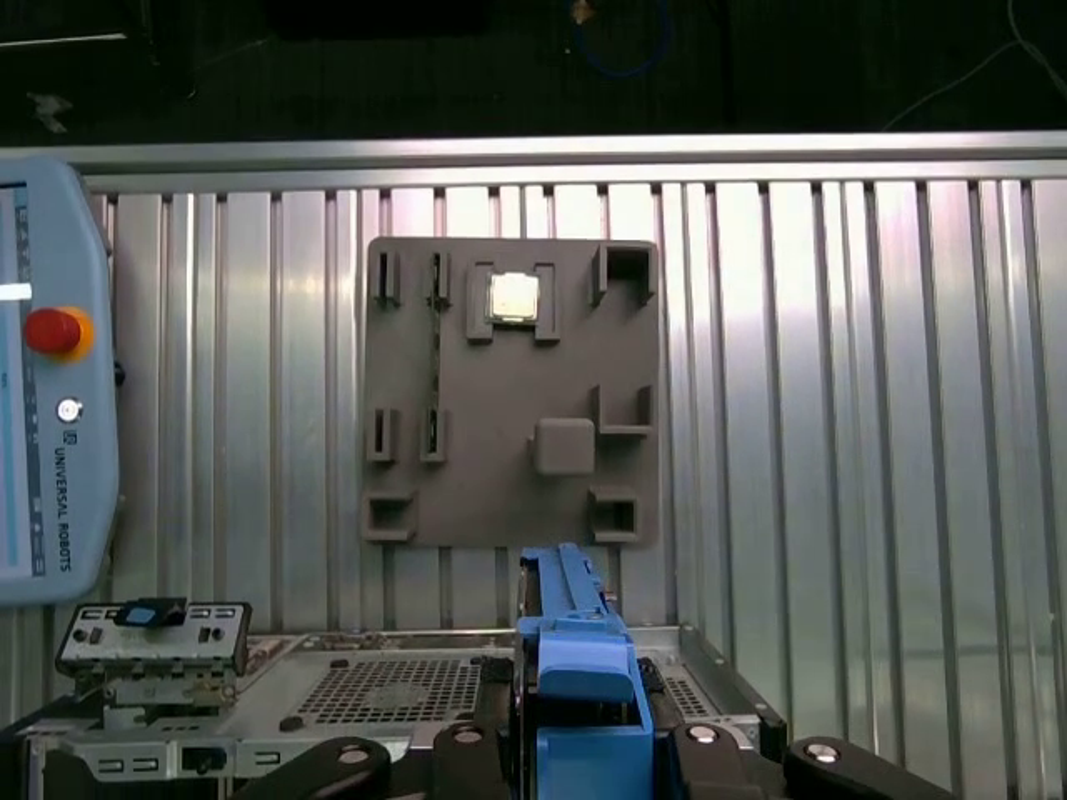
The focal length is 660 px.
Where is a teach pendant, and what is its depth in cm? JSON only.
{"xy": [50, 384], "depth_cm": 42.3}
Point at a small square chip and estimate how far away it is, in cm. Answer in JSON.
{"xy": [512, 295], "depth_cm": 45.2}
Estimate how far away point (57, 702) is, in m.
0.33
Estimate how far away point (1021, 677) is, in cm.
46.6
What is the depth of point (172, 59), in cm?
130.4
